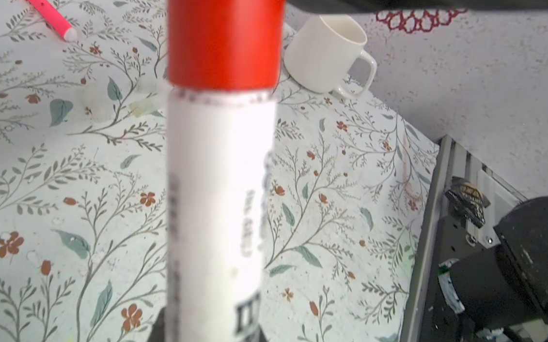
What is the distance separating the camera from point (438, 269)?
0.406m

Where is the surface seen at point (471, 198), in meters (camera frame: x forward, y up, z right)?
(0.498, -0.030, 0.252)

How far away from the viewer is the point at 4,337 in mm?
176

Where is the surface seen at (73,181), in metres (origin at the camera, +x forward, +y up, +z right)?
(0.243, -0.009, -0.165)

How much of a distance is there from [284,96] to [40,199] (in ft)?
1.070

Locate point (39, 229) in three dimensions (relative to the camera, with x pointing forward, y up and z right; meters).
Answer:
(0.213, -0.040, -0.171)

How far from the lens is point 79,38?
0.322m

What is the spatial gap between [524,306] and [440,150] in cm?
30.5

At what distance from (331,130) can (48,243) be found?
14.34 inches

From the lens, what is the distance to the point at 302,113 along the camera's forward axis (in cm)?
46.0

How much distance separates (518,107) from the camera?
22.81 inches

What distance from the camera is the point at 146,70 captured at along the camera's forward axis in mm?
350

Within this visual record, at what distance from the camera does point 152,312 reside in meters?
0.231

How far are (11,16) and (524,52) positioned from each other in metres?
0.681

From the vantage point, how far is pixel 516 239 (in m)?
0.332

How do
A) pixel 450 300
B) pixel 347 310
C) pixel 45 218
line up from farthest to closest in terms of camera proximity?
pixel 450 300, pixel 347 310, pixel 45 218

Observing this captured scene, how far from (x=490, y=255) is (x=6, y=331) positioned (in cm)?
40.6

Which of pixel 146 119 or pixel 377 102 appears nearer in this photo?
pixel 146 119

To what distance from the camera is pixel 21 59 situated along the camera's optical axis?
0.886 ft

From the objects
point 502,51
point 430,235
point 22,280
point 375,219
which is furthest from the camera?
point 502,51

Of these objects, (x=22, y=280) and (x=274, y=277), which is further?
(x=274, y=277)

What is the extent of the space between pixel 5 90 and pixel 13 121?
0.035m

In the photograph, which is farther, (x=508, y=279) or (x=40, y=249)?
(x=508, y=279)
